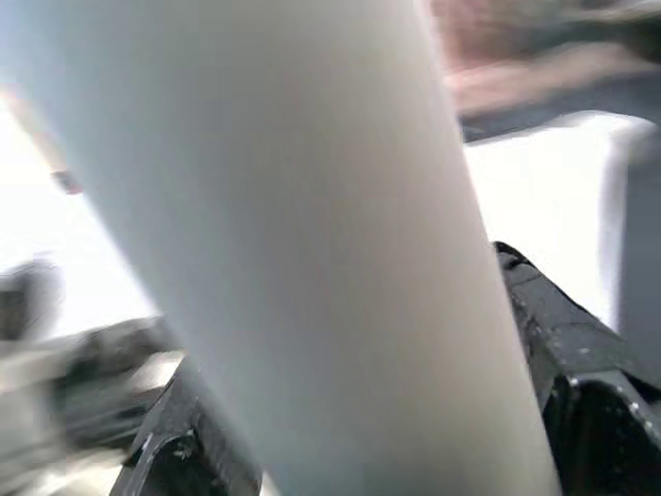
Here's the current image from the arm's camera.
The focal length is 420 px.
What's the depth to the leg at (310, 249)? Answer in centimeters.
4.8 centimetres.
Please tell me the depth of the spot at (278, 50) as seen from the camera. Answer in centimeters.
4.1 centimetres.
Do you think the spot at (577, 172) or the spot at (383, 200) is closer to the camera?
The spot at (383, 200).
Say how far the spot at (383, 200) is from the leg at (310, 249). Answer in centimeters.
1.0 centimetres.
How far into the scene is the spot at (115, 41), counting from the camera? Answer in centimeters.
4.0 centimetres.
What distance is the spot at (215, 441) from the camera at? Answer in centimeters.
6.3 centimetres.
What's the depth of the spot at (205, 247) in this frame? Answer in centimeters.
4.8 centimetres.
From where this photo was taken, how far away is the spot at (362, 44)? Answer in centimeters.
4.4 centimetres.
